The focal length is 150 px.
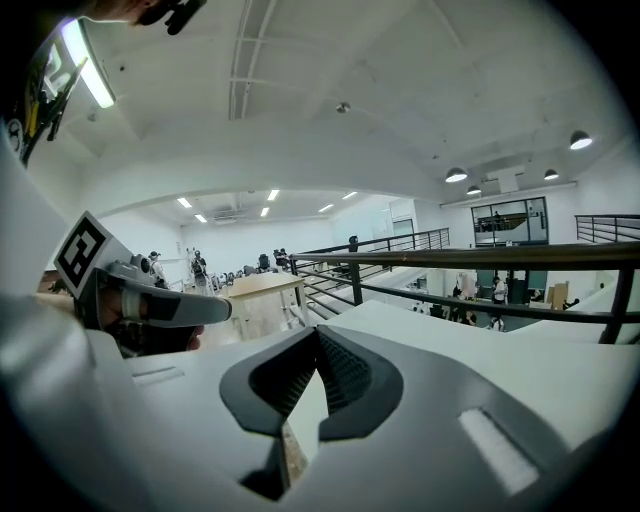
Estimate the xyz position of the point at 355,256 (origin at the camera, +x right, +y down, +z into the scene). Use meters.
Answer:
(0.246, 0.023, 1.007)

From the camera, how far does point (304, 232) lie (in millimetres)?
5912

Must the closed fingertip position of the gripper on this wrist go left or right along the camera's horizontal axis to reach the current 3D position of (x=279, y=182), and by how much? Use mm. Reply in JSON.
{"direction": "left", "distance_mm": 643}

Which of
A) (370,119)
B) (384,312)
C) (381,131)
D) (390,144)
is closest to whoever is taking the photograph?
(384,312)

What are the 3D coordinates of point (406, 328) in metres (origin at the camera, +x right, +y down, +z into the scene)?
(0.322, 0.279, 0.477)

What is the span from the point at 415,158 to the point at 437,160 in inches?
30.09

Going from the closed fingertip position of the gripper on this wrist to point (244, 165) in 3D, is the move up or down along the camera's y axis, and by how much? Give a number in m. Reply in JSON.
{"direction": "up", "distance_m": 1.400}

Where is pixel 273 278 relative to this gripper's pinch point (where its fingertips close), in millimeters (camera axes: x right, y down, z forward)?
(-622, 295, 1891)

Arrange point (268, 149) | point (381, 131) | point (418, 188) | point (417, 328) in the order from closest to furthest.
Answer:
point (417, 328) → point (268, 149) → point (381, 131) → point (418, 188)

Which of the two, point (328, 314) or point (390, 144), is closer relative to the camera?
point (328, 314)

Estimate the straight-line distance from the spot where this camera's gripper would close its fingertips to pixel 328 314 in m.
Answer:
1.89

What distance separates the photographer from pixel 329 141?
258.1cm

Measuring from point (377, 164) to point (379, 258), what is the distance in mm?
3447

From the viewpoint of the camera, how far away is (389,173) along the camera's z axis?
11.416 feet

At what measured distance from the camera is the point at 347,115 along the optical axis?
2.37m

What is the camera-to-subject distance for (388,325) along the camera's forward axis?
52.7 cm

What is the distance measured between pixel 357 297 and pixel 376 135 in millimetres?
3806

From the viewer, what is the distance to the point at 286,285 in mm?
1593

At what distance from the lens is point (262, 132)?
6.614 feet

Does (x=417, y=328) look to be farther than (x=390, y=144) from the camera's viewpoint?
No

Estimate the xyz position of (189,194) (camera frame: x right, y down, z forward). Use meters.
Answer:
(-1.886, -0.854, 1.704)

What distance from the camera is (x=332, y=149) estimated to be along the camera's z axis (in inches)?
103.96

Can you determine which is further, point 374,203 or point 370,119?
point 374,203

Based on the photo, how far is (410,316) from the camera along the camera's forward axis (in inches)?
21.46

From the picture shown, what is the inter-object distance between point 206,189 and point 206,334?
229.8cm

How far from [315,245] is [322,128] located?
4176 mm

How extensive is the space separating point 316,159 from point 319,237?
12.267 ft
